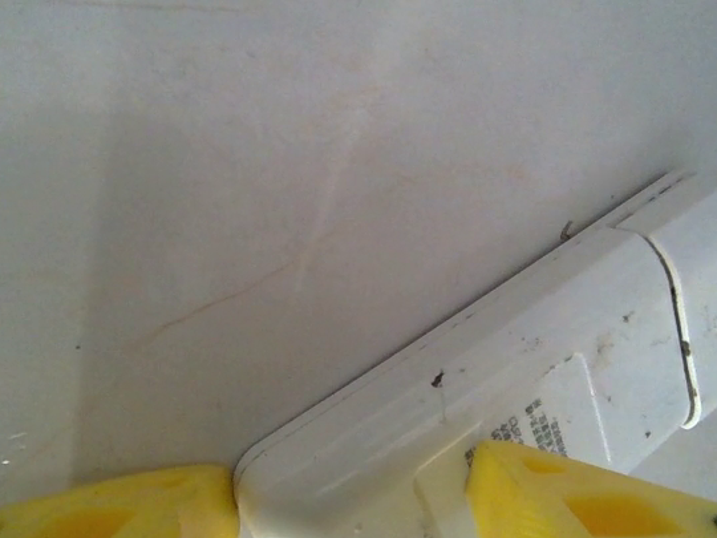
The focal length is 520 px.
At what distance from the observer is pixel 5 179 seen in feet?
0.220

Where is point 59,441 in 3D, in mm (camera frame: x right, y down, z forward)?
(-45, 26, 75)

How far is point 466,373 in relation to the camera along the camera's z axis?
9.1cm

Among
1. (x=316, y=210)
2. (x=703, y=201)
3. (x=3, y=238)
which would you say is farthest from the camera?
(x=703, y=201)

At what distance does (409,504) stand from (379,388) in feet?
0.063

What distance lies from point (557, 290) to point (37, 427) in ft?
0.301

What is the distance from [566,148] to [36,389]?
10.7 cm

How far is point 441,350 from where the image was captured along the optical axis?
0.315 ft

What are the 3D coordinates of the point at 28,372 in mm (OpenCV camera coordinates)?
(-47, 15, 72)

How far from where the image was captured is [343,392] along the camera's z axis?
9.4 cm

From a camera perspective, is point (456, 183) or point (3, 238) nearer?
point (3, 238)

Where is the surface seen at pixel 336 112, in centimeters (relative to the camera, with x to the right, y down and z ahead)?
(-0.4, -2.6, 8.7)

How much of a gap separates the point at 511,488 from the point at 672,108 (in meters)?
0.100

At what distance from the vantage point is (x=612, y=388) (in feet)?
0.341

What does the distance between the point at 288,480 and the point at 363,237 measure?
4.2 centimetres

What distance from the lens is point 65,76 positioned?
6.8cm

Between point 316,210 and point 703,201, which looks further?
point 703,201

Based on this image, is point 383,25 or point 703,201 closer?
point 383,25

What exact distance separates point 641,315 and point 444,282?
0.131 feet

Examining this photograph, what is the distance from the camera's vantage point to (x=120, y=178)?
0.241 ft

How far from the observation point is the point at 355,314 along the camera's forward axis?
0.095 metres

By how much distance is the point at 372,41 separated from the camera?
0.088 metres

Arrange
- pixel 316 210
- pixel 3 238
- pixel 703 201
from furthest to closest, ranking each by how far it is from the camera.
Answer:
pixel 703 201 > pixel 316 210 > pixel 3 238
